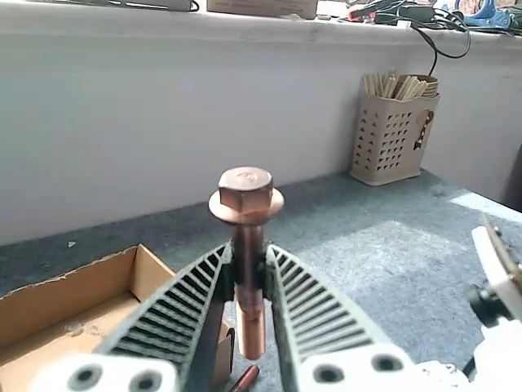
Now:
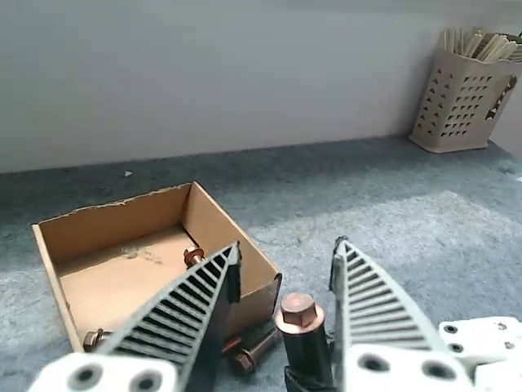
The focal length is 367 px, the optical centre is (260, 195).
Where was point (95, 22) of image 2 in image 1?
[25, 98]
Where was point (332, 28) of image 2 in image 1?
[261, 84]
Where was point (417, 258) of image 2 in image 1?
[368, 290]
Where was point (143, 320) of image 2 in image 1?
on the gripper
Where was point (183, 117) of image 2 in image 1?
[125, 179]
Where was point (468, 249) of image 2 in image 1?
[415, 274]
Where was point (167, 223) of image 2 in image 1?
[114, 291]
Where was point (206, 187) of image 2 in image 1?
[154, 248]
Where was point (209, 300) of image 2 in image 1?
on the gripper
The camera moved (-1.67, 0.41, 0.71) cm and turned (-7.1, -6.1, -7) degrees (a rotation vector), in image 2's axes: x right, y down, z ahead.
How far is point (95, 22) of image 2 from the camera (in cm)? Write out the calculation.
Same point in image 1: (25, 98)
Lens distortion: small
With the camera's turn undone = (25, 98) rotated by (7.1, 6.1, 7) degrees = (83, 29)
Disparity in x = 83 - 95 = -12 px
Pixels from centre = 83 - 260 = -177 px
Depth = (focal length · move right - pixels from centre · move ahead) / disparity = (367 · (-1.67) - (-177) · 0.71) / (-12) = (-612.89 - (-125.67)) / (-12) = -487.22 / (-12) = 40.6 cm
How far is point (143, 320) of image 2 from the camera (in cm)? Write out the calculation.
Same point in image 1: it moves with the camera, so can't triangulate
Depth ≈ 9.1 cm
